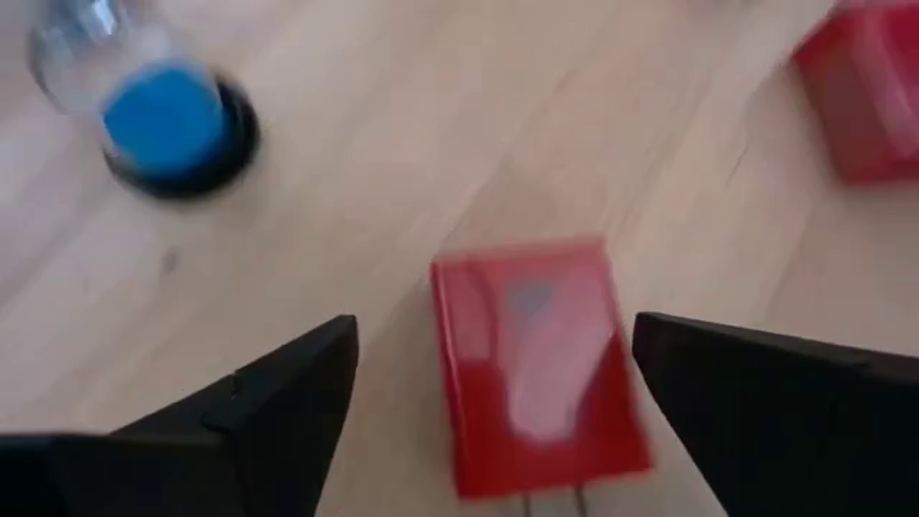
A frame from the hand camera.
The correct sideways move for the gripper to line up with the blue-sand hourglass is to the left.
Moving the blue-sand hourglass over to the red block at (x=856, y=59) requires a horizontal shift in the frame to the right.
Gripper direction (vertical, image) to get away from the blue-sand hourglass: down.
